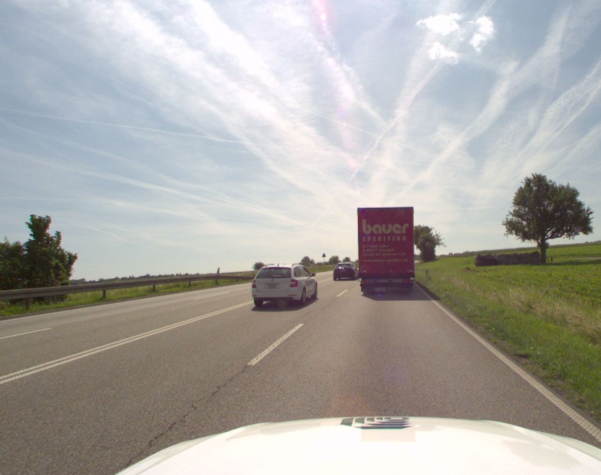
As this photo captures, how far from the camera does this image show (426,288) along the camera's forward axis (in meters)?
20.6

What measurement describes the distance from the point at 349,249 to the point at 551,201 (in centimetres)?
3918

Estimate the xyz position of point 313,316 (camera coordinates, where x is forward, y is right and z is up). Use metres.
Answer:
(11.81, 0.48, -2.19)

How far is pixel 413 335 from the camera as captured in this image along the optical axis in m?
8.11

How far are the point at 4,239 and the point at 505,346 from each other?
19904mm

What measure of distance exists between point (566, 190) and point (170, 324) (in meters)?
53.4

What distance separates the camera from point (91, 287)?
19.4 meters

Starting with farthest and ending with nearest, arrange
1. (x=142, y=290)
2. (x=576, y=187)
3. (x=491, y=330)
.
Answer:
(x=576, y=187)
(x=142, y=290)
(x=491, y=330)

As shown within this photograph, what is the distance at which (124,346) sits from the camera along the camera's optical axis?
849cm

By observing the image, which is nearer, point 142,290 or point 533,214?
point 142,290

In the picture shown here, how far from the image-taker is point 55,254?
2126cm

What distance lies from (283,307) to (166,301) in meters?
7.37

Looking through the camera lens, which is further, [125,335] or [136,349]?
[125,335]

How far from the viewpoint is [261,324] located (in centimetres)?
1056

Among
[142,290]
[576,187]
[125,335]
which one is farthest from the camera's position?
[576,187]

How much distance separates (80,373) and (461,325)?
7136 millimetres

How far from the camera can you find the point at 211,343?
27.3 feet

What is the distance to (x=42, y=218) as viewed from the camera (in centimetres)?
2095

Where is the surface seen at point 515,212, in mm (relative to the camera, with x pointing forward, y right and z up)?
(51219, 28420, 3283)

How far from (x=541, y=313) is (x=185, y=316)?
10.4 meters

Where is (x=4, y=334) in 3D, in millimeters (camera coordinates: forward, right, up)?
(11139, -6826, -2297)

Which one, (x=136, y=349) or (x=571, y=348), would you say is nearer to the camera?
(x=571, y=348)

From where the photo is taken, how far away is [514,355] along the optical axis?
6085 millimetres
